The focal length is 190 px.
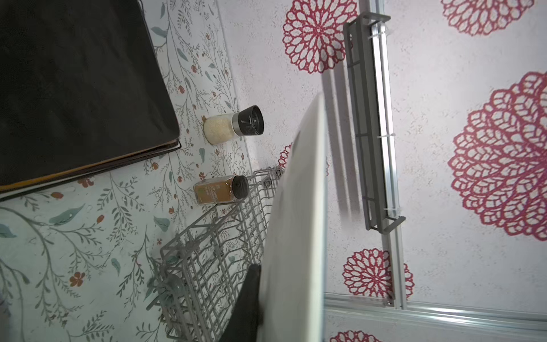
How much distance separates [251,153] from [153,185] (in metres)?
0.393

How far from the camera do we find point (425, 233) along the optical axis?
56.1 cm

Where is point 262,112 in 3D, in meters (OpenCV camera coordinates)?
(-0.029, -0.169, 0.645)

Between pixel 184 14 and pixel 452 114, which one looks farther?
pixel 452 114

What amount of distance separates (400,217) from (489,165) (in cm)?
23.8

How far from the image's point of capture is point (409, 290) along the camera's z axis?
61.2 centimetres

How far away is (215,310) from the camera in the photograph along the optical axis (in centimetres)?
40.0

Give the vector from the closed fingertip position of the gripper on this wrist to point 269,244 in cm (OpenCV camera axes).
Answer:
(0.1, -1.9, -1.3)

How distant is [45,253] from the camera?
196 mm

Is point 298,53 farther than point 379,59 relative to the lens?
Yes

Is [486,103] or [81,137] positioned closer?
[81,137]

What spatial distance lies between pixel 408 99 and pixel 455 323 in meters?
0.617

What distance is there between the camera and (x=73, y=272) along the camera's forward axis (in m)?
0.213

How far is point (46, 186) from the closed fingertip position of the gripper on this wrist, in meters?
0.233

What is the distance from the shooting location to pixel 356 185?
601mm

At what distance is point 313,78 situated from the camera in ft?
1.878

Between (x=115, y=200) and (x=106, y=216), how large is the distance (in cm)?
2.1

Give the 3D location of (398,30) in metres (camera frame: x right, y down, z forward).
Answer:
(0.319, -0.316, 0.477)

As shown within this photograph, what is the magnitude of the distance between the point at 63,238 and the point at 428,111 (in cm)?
72.4

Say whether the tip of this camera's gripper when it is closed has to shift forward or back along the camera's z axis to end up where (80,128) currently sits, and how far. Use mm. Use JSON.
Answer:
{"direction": "forward", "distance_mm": 97}

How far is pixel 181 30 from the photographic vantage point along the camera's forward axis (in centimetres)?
41.6

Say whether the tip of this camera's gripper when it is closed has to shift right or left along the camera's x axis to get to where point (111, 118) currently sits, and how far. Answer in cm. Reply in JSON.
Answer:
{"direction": "left", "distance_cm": 18.1}

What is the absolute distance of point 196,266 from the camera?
1.231 feet

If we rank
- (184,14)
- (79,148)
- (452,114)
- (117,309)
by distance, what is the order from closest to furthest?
(79,148), (117,309), (184,14), (452,114)

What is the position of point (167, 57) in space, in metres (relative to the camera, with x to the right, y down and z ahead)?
(-0.202, -0.198, 0.372)

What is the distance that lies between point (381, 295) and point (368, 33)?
29.26 inches

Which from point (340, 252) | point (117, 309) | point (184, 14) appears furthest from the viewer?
point (340, 252)
